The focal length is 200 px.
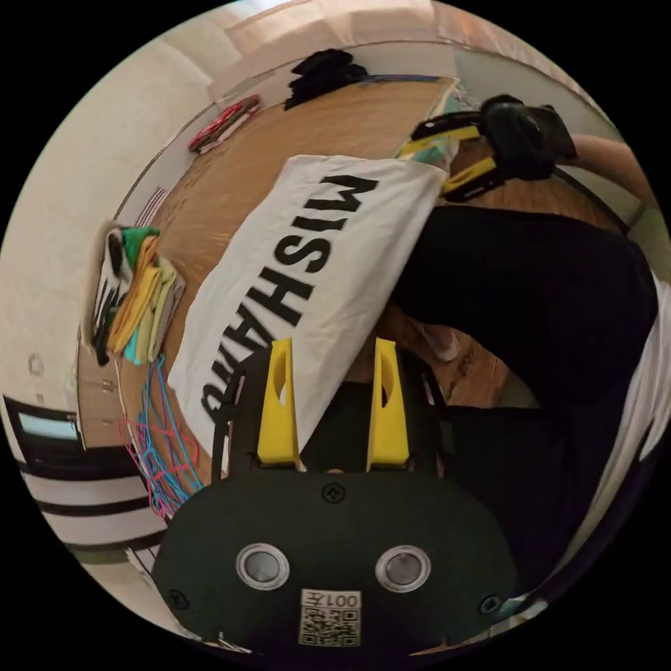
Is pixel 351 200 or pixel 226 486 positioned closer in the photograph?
pixel 226 486

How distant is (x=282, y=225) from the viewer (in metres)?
0.281

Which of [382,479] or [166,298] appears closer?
[382,479]

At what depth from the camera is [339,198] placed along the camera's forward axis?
244 mm

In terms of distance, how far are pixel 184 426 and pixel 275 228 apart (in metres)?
0.472

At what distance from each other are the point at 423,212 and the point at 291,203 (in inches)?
8.66

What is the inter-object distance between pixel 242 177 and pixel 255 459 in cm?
75.2

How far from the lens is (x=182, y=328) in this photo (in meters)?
0.403

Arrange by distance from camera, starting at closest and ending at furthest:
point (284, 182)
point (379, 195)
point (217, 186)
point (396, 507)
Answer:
point (396, 507) → point (379, 195) → point (284, 182) → point (217, 186)

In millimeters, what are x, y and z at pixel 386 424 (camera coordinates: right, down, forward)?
(19, 33, 72)

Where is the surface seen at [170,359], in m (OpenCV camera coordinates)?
(-0.449, 0.048, 0.408)

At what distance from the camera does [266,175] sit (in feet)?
1.302

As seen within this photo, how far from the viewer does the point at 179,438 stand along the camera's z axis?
32.7 cm

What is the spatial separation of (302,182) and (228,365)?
1.126ft

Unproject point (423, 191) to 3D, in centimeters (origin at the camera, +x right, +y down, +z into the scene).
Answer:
(11.0, -19.6, 19.9)

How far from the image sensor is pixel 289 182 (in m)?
0.313

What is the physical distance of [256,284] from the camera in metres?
0.277

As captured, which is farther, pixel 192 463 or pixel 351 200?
pixel 192 463

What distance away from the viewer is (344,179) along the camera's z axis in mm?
248

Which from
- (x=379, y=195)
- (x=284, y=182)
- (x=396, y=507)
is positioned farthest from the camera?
(x=284, y=182)

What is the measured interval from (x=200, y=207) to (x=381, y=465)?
92.0 cm

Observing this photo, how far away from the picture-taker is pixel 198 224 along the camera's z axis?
19.55 inches
